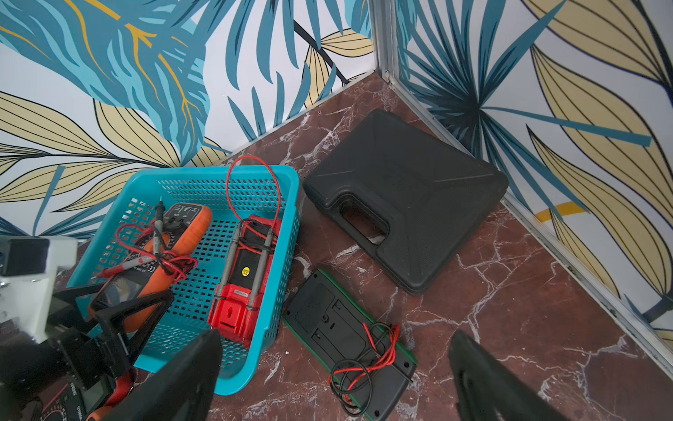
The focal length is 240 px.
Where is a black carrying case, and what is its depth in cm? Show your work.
Position in the image: (426, 192)
Opposite edges: (343, 140), (464, 241)
Span in the image = sqrt((464 - 343)^2 + (241 - 140)^2) = 158 px
Physical span: about 22.6 cm
Distance = focal length * physical span / span in the image = 240 * 22.6 / 158 = 34.3 cm
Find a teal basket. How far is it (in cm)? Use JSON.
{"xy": [174, 185], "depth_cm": 43.9}
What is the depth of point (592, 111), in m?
0.23
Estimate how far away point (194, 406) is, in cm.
8.0
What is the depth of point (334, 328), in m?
0.31
